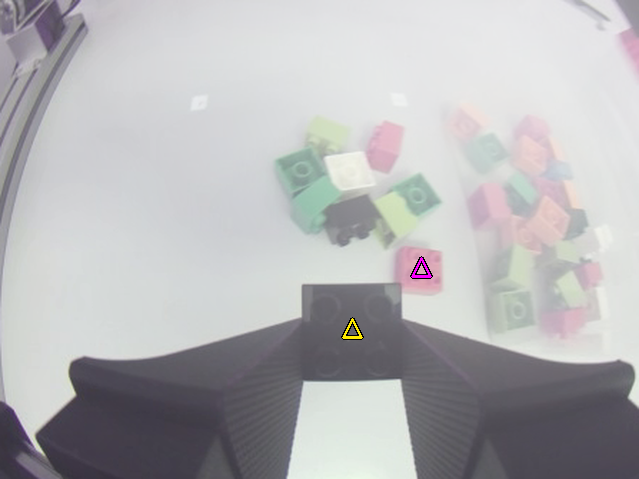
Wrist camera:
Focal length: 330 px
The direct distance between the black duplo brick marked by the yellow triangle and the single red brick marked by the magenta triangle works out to fourteen centimetres.
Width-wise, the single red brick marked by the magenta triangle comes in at four centimetres.
